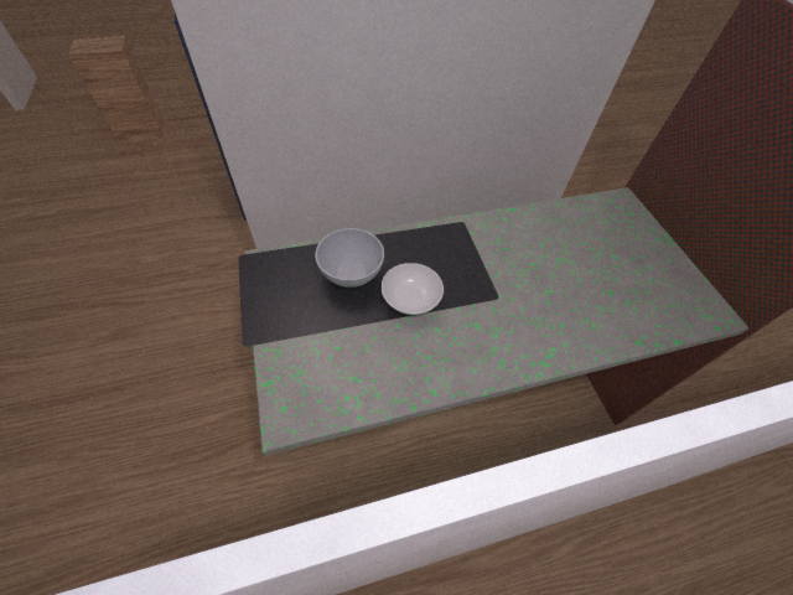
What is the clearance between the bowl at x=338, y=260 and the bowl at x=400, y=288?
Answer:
About 0.017m.
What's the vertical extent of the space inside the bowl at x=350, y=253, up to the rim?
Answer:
About 0.075m.
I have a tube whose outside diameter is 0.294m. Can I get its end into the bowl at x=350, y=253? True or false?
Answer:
False.
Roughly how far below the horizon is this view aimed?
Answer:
About 55 degrees.
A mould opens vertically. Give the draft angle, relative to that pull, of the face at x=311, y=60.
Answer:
About 0 degrees.
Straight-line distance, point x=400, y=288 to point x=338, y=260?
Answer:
About 0.175m.
